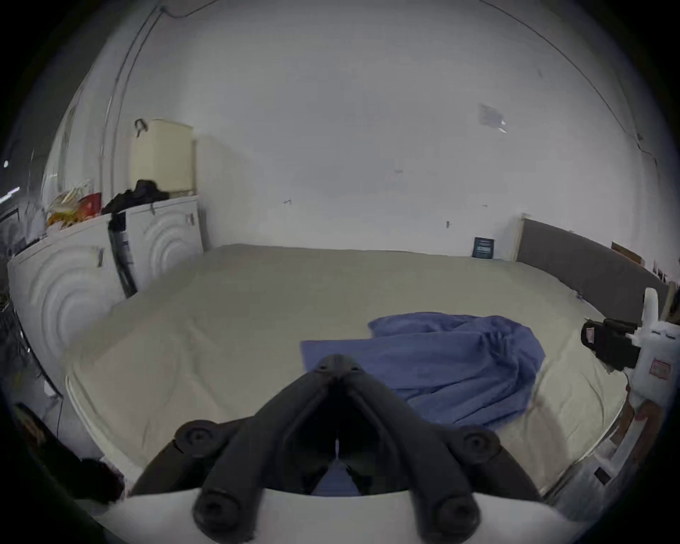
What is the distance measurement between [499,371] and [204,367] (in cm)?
57.1

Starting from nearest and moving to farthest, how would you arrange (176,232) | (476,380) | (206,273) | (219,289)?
(476,380), (219,289), (206,273), (176,232)

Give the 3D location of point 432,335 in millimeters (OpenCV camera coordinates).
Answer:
(184, 125, 362)

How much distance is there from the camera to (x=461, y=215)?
106.9cm

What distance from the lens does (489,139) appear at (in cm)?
86.0

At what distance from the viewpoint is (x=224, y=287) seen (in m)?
0.609

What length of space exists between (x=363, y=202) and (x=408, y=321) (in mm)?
832

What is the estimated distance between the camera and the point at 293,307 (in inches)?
20.80

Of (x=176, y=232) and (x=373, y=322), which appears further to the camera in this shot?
(x=176, y=232)

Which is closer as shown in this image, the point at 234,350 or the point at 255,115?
the point at 234,350

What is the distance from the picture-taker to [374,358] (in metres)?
0.350

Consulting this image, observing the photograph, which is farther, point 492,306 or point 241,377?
point 492,306

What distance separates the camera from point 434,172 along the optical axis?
0.994 meters

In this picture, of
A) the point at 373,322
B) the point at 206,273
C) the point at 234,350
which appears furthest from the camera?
the point at 206,273

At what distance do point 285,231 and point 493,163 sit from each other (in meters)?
1.413

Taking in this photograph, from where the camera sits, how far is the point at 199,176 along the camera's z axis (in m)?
1.057

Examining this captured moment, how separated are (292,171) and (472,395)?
1.226 metres

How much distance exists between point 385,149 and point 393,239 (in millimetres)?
527

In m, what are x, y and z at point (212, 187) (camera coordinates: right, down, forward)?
(-0.856, -0.571, 1.087)

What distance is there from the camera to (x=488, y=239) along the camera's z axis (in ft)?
3.614

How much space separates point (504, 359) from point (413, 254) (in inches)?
34.04

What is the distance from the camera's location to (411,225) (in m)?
1.118

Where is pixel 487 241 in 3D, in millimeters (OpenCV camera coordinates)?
(981, -212, 1106)
